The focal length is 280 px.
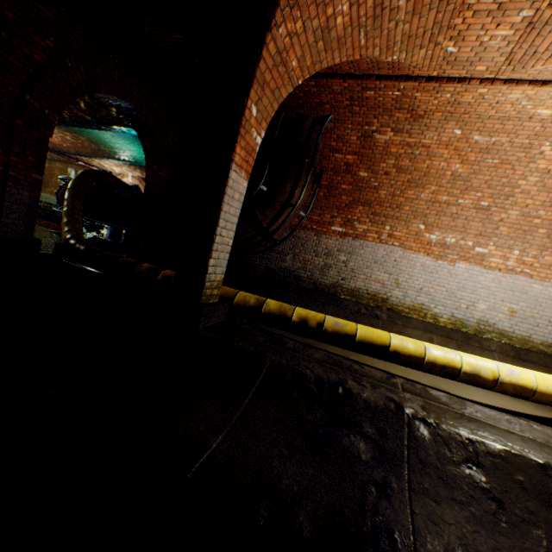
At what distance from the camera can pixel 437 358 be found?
12.7 ft

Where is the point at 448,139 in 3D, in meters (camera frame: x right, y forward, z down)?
(3.57, 5.70, -2.82)

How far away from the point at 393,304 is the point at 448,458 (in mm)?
5462

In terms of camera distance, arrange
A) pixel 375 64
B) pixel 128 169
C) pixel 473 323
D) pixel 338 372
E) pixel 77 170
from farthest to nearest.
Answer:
pixel 77 170 > pixel 128 169 > pixel 473 323 > pixel 375 64 > pixel 338 372

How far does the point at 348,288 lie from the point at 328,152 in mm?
3564

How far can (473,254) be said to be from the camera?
21.5 ft

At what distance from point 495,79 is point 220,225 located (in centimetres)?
475

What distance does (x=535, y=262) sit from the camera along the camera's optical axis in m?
6.18

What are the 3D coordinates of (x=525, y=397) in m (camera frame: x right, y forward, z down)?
(3.43, 3.79, 1.67)

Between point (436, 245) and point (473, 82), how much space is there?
3493mm

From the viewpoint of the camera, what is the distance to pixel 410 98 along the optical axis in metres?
4.95

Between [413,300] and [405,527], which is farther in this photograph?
[413,300]

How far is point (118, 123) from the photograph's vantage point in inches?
391

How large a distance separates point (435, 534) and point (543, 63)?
5403mm

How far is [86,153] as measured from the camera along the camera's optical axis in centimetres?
1723

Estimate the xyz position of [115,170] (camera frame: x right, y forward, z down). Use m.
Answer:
(-12.98, 22.27, -8.52)

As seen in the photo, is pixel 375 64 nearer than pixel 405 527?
No

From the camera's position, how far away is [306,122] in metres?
6.41

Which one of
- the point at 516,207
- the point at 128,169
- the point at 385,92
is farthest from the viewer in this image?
the point at 128,169

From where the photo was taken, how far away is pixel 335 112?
19.9 feet

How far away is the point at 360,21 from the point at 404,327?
237 inches

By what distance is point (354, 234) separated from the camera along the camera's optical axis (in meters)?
7.43

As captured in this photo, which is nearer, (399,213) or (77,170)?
(399,213)
